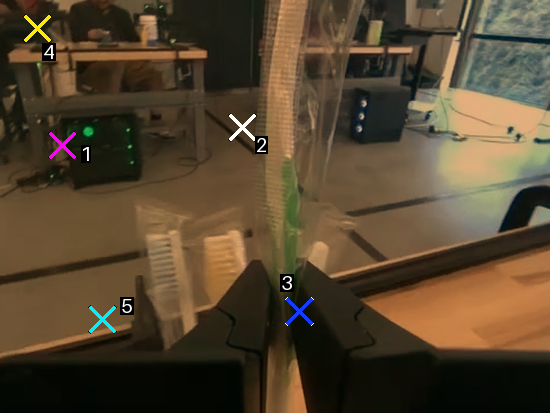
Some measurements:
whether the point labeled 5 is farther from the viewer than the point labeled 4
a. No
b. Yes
a. No
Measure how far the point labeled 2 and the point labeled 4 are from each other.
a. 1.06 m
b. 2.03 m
b. 2.03 m
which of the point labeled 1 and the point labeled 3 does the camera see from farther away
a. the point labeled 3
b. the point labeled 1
b. the point labeled 1
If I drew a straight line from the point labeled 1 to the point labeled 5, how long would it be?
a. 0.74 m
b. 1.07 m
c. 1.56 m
c. 1.56 m
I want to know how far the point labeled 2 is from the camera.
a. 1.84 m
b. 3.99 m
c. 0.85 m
b. 3.99 m
